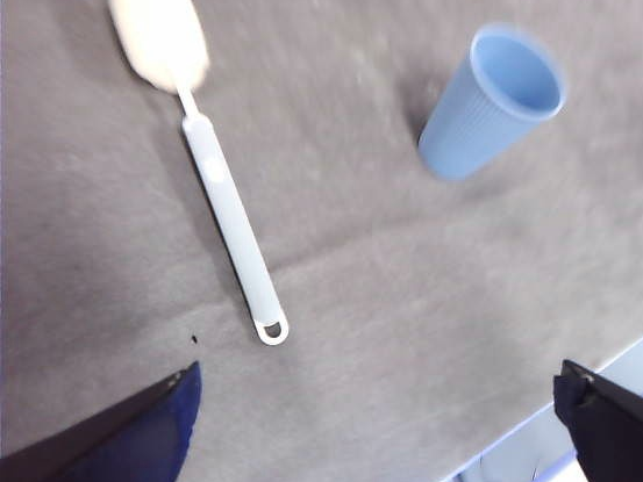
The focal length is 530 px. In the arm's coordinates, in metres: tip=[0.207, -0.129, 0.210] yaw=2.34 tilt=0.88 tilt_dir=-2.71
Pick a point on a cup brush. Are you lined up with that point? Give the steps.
Cup brush: pixel (220, 193)
Where the gripper would land if it went straight down: (248, 469)
Gap right in the image ≈ -0.039 m
Gap up in the image ≈ 0.171 m
Image right, in the arm's axes = (cos(yaw), sin(yaw)) = (cos(2.34), sin(2.34)) = (-0.696, 0.718)
Image up, in the arm's axes = (-sin(yaw), cos(yaw)) = (-0.718, -0.696)
Move = gap right × image right + gap up × image up = -0.039 × (-0.696, 0.718) + 0.171 × (-0.718, -0.696) = (-0.096, -0.147) m
New position = tip + move = (0.207, -0.129) + (-0.096, -0.147) = (0.111, -0.276) m
Distance to move = √((-0.096)² + (-0.147)²) = 0.176 m
Lined up (within 0.02 m)? 0.176 ≥ 0.02, so no
